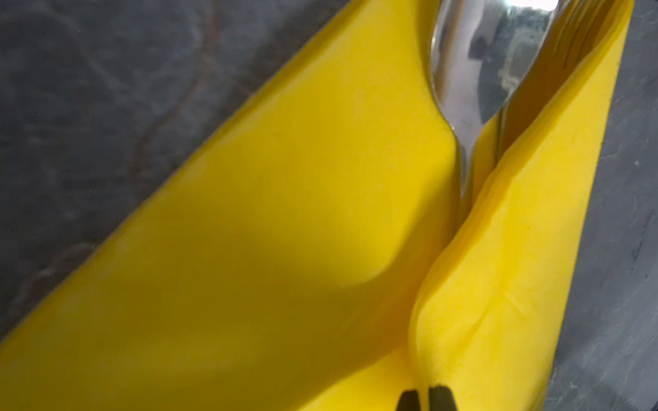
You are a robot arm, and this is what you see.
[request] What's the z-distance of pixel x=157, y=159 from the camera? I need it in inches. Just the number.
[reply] 2.8
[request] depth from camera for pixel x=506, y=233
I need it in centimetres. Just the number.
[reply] 9.5
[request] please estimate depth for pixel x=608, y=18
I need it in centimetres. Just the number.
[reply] 9.4
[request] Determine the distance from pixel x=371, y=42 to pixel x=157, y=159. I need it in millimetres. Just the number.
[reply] 43
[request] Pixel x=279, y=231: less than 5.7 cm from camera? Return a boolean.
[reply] False
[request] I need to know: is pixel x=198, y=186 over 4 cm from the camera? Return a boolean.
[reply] True
